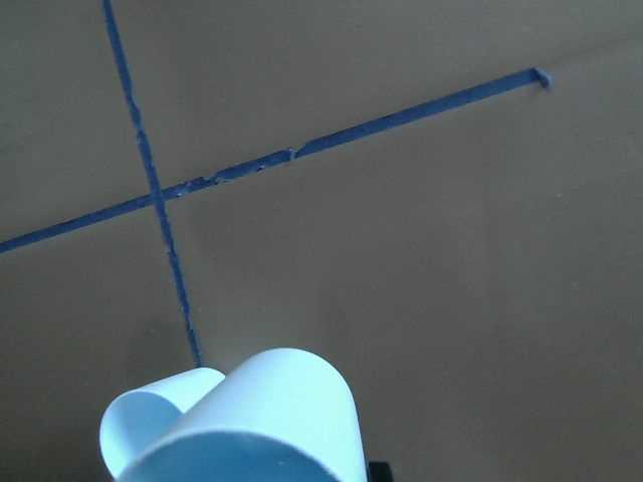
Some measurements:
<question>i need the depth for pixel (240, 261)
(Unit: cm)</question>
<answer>38.0 centimeters</answer>
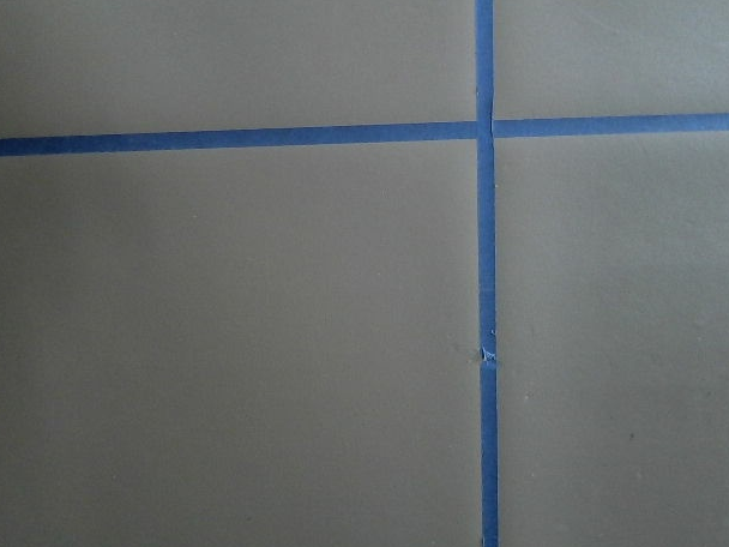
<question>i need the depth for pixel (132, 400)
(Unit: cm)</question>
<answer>33.8 centimeters</answer>
